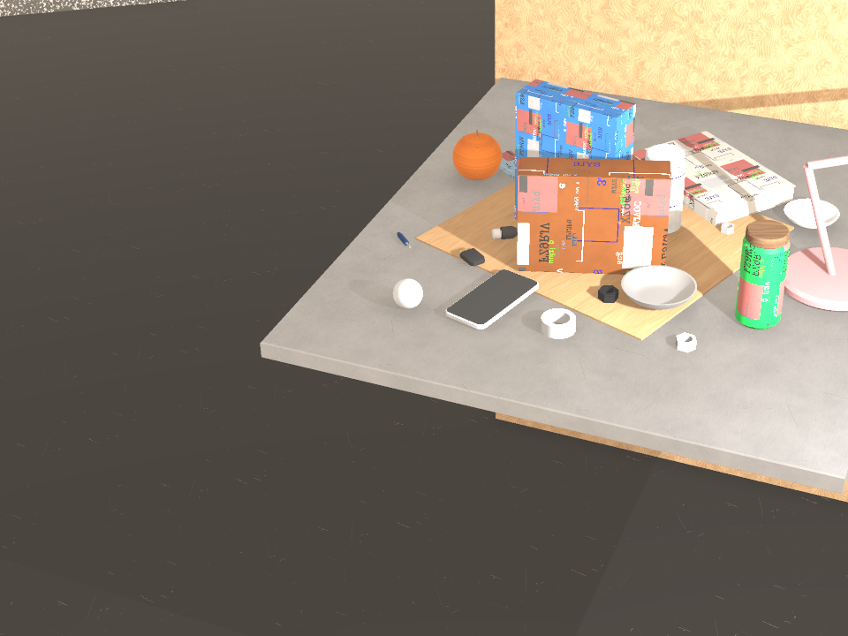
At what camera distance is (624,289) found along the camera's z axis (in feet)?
6.687

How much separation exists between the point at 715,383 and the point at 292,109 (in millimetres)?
2837

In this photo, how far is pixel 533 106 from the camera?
2135mm

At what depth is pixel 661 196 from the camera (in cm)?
203.7

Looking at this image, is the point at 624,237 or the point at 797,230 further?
the point at 797,230

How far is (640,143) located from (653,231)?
440mm

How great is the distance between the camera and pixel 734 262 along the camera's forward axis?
213.5 cm

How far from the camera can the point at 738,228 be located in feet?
7.277

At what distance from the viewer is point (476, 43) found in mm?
4900

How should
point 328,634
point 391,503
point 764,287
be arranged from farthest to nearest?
point 391,503 → point 328,634 → point 764,287

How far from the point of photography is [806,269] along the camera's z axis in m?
2.085

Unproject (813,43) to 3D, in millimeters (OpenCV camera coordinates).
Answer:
(659, -464, 2438)

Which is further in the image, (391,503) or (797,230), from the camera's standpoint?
(391,503)

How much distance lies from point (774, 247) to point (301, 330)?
65.6 cm

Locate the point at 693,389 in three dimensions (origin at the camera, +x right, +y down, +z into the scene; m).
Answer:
(0.353, 0.093, 1.883)

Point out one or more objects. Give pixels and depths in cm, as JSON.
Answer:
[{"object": "bowl", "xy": [659, 286], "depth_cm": 207.9}, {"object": "plug", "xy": [504, 232], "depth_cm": 219.7}]

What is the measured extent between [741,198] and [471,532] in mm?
960

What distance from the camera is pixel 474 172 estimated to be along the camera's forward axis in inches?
92.11
